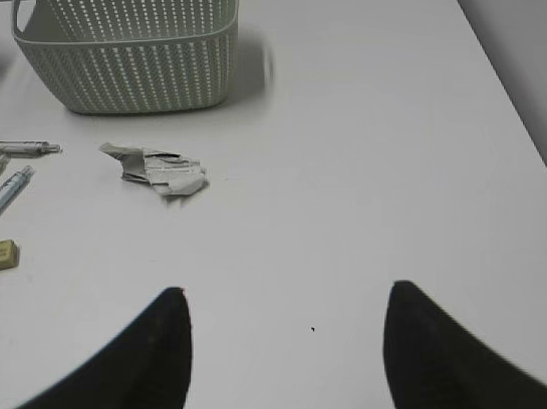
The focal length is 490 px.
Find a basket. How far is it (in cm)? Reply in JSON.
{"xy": [107, 54], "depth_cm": 43.9}
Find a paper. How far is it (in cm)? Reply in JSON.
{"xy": [175, 174], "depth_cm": 43.8}
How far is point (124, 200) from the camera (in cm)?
43.6
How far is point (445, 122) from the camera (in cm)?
49.4
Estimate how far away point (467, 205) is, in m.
0.428
